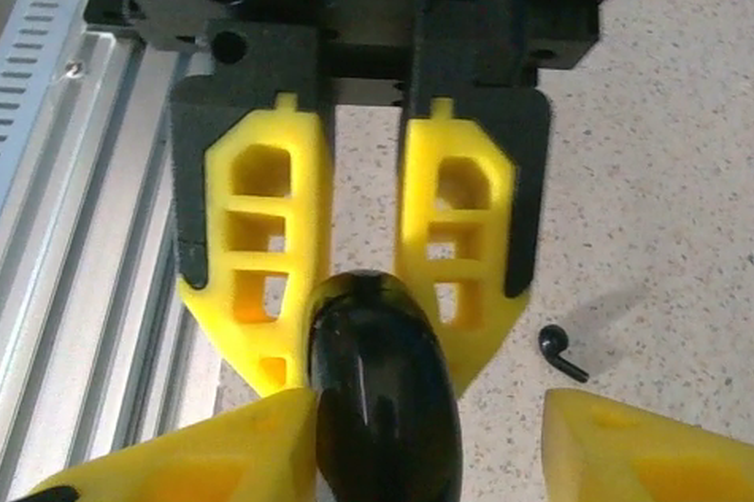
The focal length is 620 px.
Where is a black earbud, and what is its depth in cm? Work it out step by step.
Position in the image: (553, 337)
Endpoints: (544, 326), (573, 379)
Apparent size = sqrt((573 - 544)^2 + (379 - 326)^2) = 60 px
Real size: about 2.9 cm
Distance from the camera = focal length * real size / apparent size = 620 * 2.9 / 60 = 30.0 cm
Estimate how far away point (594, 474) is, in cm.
6.6
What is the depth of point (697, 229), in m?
0.35
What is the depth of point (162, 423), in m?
0.29
